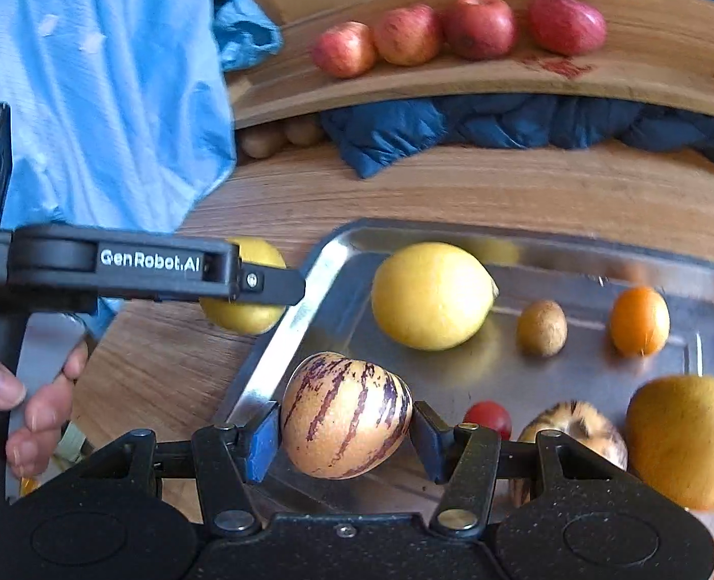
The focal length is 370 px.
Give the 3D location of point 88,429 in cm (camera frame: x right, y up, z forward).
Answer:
(-24.3, -12.2, 26.5)

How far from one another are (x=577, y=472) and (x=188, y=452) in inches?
3.80

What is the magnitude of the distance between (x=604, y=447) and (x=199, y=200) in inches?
18.36

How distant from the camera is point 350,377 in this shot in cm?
11.9

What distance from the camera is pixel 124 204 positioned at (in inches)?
14.07

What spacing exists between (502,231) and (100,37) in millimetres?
429

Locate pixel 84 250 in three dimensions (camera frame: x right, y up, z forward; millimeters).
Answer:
(-84, 14, 96)

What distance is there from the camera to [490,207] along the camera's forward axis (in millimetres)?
259

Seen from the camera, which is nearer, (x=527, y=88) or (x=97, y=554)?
(x=97, y=554)

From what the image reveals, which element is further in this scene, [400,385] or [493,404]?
[493,404]

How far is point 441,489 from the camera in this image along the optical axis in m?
0.157

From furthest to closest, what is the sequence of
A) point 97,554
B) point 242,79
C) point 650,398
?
point 242,79 > point 650,398 > point 97,554

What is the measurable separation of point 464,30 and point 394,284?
232mm

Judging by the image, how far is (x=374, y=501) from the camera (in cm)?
16.4

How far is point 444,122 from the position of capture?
12.11 inches

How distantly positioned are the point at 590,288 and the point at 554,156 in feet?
0.448

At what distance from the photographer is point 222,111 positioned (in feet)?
1.259

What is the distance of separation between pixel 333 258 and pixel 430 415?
0.570 ft

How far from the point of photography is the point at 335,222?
1.017 feet

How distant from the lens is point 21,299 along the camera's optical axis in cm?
10.3

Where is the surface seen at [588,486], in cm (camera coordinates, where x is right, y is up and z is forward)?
(4.6, -3.7, 5.7)

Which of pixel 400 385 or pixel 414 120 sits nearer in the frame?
pixel 400 385

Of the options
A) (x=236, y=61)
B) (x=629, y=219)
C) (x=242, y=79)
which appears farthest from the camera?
(x=242, y=79)
